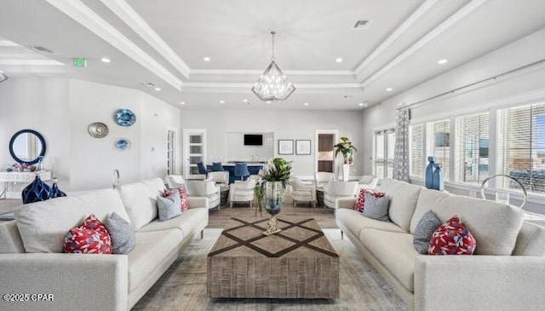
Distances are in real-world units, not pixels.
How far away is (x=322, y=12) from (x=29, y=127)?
24.6 feet

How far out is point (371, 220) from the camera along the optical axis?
3309mm

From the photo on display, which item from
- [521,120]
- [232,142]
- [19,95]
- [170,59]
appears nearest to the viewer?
[521,120]

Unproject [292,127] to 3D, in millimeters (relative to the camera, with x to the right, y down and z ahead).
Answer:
(754, -1059, 9352)

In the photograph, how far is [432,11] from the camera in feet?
10.4

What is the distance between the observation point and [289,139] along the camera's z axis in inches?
369

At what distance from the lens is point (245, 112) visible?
9.30m

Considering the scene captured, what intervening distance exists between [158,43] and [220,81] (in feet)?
6.70

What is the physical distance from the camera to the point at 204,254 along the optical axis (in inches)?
131

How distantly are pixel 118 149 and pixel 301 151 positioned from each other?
19.4 feet

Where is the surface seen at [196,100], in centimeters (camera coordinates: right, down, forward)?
(-234, -170, 761)

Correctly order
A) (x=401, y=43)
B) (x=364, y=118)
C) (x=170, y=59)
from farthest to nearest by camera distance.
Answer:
(x=364, y=118) > (x=170, y=59) > (x=401, y=43)

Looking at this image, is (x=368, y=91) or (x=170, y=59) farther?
(x=368, y=91)

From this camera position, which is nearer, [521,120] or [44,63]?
[521,120]

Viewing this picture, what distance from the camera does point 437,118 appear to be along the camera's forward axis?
5.10m

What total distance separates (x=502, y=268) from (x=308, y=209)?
4.34 m

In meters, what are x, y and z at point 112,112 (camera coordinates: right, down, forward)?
(-4.18, -1.12, 6.50)

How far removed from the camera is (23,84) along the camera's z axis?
6215 millimetres

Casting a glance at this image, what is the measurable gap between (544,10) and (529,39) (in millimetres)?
685

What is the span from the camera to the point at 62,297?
1723 mm

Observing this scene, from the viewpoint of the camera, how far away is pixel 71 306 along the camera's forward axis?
5.68 ft

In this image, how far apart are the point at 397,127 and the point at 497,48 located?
2.80m

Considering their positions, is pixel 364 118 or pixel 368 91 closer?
pixel 368 91
